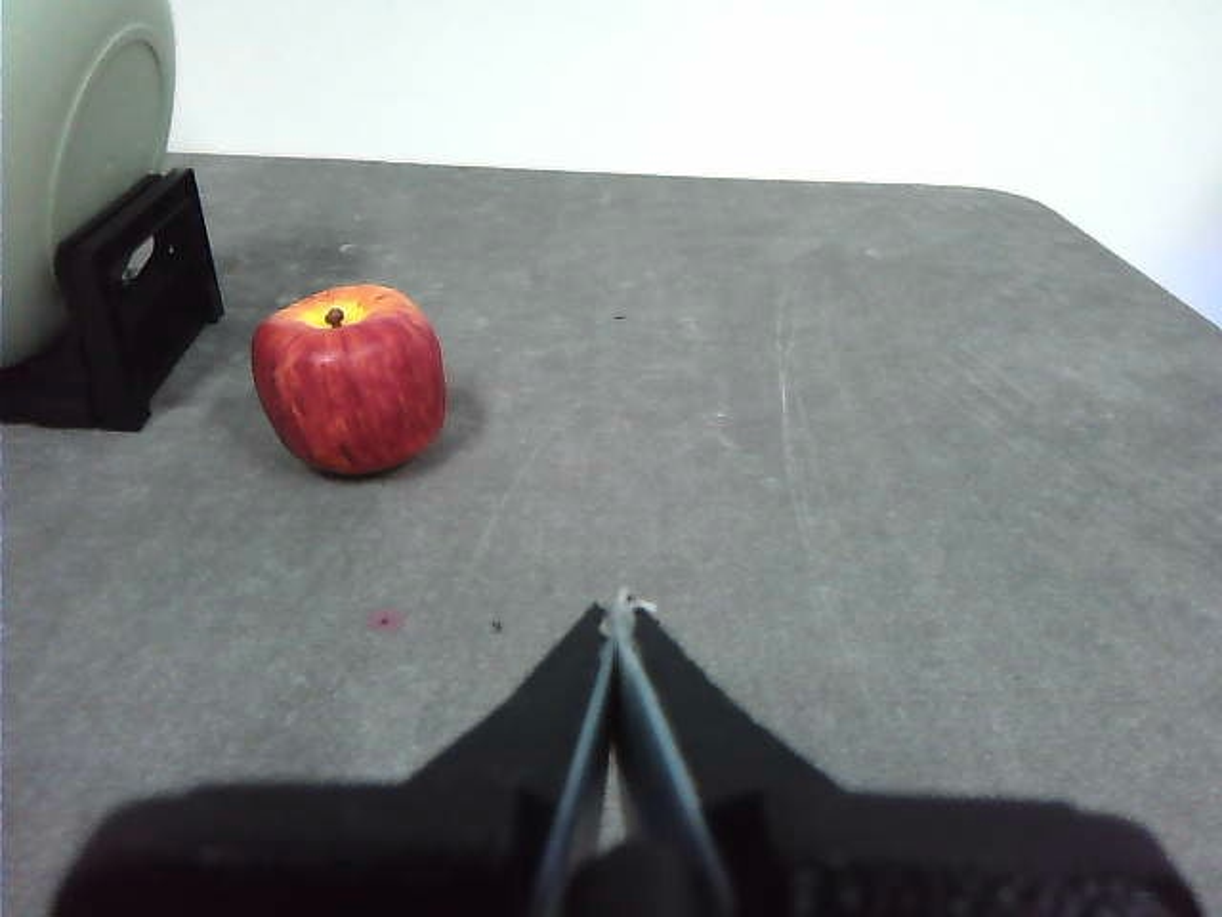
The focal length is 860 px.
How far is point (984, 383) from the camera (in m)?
0.454
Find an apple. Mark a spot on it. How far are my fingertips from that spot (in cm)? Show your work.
Where the fingertips would meet: at (625, 622), depth ≈ 13.4 cm
Apple: at (346, 363), depth ≈ 31.6 cm
Ahead = object depth - fingertip depth = 31.6 - 13.4 = 18.2 cm
Right of the fingertips ≈ -10.2 cm
Down from the fingertips ≈ -6.0 cm
Distance = sqrt(ahead^2 + right^2 + down^2) = sqrt(18.2^2 + (-10.2)^2 + (-6.0)^2) = 21.7 cm
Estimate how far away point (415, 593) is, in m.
0.301
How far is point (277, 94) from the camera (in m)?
0.673
